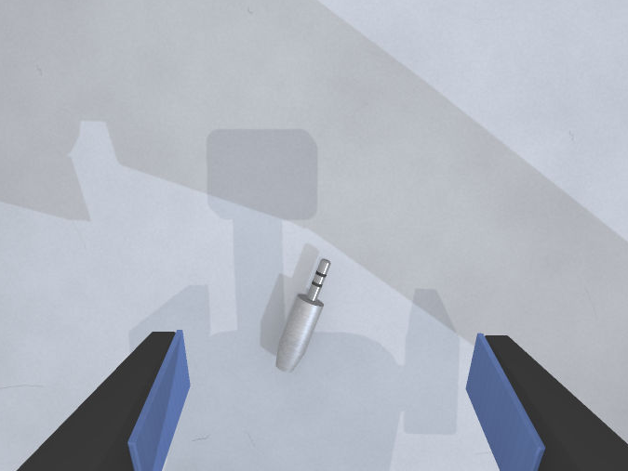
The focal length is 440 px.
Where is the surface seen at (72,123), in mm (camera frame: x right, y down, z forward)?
(-78, -36, 142)

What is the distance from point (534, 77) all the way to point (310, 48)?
0.230 ft

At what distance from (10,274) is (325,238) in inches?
4.20

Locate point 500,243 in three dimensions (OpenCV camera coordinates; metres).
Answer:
(0.060, 0.003, 0.145)

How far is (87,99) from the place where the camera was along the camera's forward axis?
5.55 inches

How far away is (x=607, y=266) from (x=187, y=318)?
0.456 ft

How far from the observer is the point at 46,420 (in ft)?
0.509

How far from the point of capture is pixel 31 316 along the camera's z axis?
15.0 cm

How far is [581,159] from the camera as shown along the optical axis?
0.141m

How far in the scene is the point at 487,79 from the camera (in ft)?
0.454

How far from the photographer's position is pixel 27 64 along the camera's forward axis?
0.140m

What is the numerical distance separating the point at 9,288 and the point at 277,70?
116 mm

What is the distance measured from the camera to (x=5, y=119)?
14.2 cm

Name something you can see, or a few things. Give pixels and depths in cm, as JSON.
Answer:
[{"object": "plug", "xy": [301, 322], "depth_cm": 14.0}]

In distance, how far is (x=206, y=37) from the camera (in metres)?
0.138
